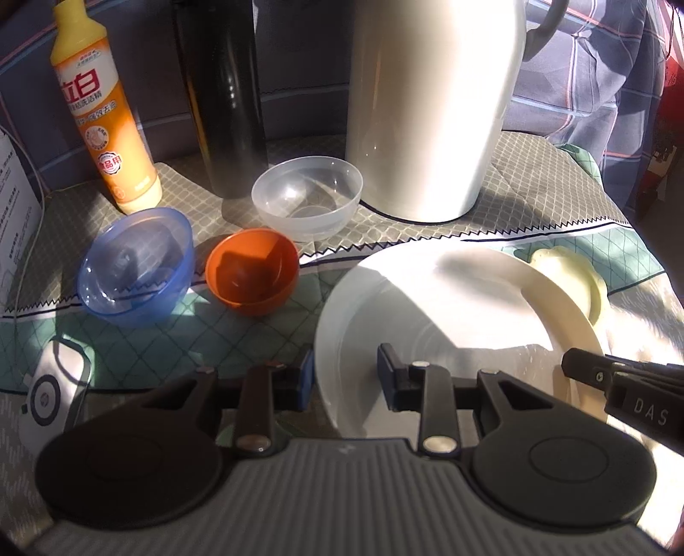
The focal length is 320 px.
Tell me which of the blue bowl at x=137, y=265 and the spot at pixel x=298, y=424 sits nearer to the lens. The spot at pixel x=298, y=424 is closest.
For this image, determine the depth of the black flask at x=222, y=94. 22.1 centimetres from the camera.
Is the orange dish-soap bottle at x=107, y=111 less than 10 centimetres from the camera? nope
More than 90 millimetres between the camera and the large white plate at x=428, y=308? yep
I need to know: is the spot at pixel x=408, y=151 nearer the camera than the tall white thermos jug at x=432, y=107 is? nope
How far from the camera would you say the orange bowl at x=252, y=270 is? Estimated at 23.5 centimetres.
